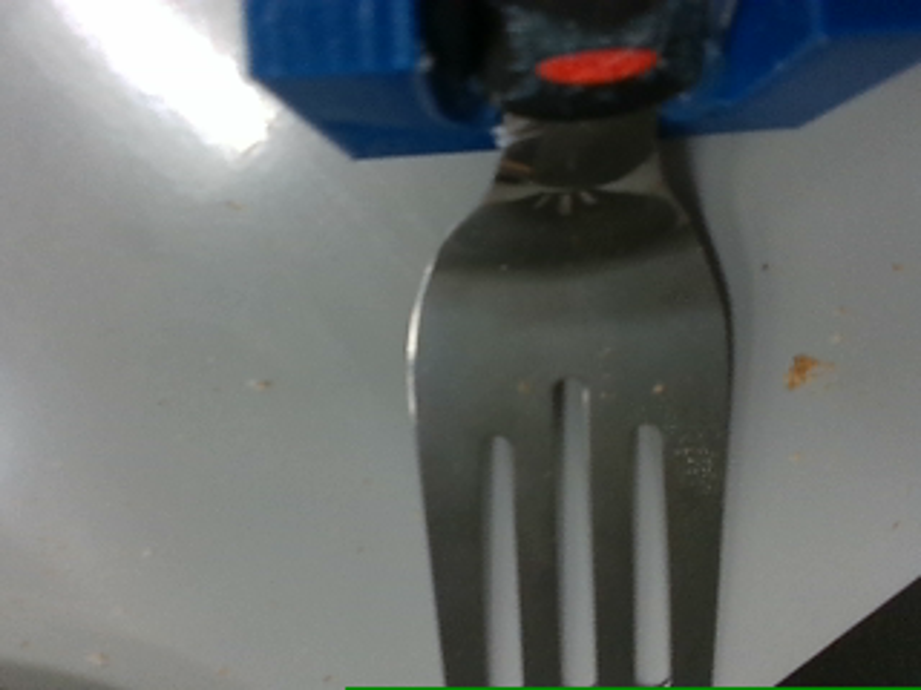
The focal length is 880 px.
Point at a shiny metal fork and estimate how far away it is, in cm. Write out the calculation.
Location: (577, 277)
Endpoints: (416, 403), (727, 397)
Apparent size = sqrt((727 - 416)^2 + (403 - 397)^2) = 311 px
Physical size: about 4.3 cm
Distance from the camera = focal length * physical size / apparent size = 880 * 4.3 / 311 = 12.2 cm
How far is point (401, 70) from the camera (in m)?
0.062
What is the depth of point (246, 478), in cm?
12.9
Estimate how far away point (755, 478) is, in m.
0.128
